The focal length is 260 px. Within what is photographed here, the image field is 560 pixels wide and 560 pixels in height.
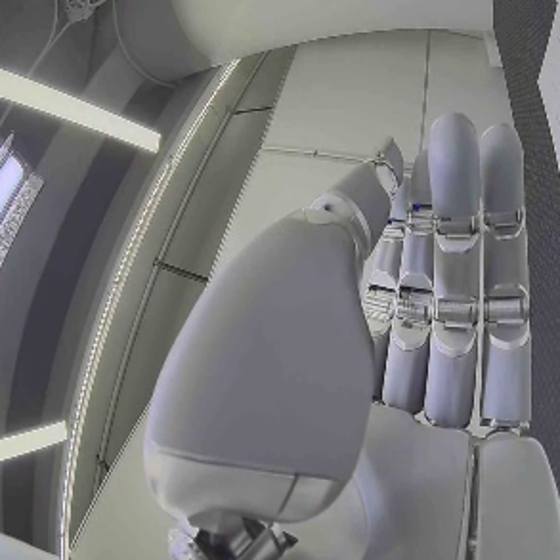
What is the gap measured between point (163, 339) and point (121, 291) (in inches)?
13.97

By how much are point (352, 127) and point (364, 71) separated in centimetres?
33.5

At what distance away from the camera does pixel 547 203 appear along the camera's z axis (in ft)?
0.624

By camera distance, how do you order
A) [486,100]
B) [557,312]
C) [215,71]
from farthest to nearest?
[215,71] > [486,100] > [557,312]

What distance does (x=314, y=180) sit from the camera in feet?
3.747

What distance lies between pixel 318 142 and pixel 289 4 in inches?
21.87

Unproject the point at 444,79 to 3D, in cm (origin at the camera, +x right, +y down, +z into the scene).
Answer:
(78.7, -80.4, 95.5)

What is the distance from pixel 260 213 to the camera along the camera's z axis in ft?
4.038

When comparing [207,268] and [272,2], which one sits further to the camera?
[207,268]

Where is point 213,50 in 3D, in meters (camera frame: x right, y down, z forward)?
(-0.438, -1.042, 1.277)

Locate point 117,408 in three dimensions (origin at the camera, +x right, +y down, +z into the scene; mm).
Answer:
(-1178, 730, 1641)

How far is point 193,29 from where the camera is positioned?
1177 millimetres

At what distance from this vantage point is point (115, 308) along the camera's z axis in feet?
4.912

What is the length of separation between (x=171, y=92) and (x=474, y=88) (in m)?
1.942

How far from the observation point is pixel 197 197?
1771mm

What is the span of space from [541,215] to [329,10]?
112.9 centimetres

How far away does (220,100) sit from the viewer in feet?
5.811

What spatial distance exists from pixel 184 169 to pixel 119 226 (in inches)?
21.88

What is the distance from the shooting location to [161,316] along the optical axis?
1.659 meters

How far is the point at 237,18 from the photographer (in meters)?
1.059

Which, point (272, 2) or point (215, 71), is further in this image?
point (215, 71)

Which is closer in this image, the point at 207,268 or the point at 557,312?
the point at 557,312

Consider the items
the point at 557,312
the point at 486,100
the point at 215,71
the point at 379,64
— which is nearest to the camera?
the point at 557,312
